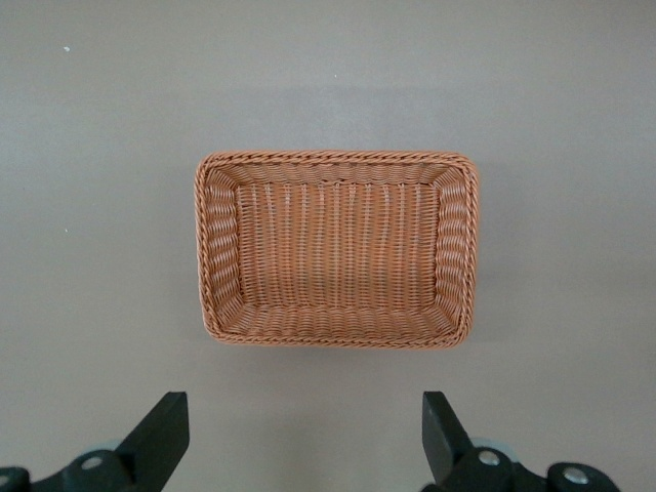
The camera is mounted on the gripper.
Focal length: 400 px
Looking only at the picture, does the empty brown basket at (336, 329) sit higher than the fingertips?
yes
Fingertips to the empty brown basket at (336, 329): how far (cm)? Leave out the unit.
37.5
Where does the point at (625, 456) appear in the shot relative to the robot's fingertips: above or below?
below
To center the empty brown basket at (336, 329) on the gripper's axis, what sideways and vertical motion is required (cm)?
right 1.7; down 7.7
